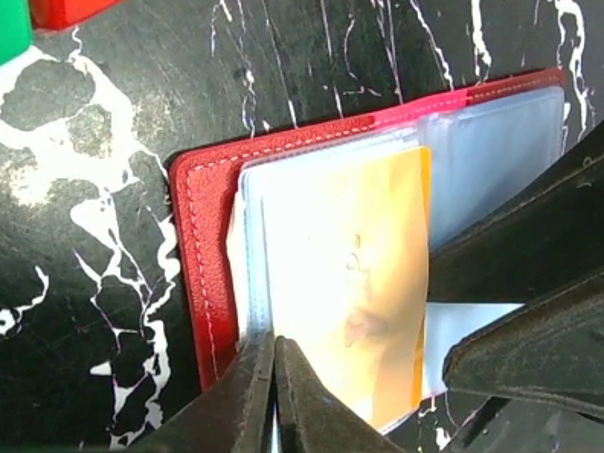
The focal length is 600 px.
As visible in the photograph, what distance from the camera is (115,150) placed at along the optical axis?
0.388 ft

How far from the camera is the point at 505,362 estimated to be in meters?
0.145

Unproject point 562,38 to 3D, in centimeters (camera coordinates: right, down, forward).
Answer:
(9.3, -6.7, 22.1)

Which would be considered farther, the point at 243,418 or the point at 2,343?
the point at 2,343

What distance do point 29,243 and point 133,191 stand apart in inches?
0.90

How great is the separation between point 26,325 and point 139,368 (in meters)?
0.029

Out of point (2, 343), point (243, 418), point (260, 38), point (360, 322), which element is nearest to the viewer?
point (243, 418)

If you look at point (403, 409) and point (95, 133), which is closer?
point (95, 133)

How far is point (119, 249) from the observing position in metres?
0.123

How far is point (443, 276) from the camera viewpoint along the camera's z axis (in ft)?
0.591

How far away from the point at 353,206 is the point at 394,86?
0.124 ft

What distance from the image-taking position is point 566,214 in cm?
17.4

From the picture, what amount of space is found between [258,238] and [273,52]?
0.042 m

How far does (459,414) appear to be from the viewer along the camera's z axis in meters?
0.238

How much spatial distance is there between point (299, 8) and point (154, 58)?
39 millimetres

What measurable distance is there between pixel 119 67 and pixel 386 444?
0.274ft

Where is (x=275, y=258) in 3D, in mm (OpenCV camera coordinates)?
(-6, 8, 143)

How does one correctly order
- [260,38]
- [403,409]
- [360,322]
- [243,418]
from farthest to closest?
[403,409] > [360,322] > [260,38] > [243,418]

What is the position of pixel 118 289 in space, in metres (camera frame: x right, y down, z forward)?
(-0.039, 0.013, 0.125)

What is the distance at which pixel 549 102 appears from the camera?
8.58 inches

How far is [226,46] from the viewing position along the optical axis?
130 millimetres

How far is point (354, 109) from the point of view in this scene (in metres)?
0.160

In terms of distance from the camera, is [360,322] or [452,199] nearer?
[360,322]
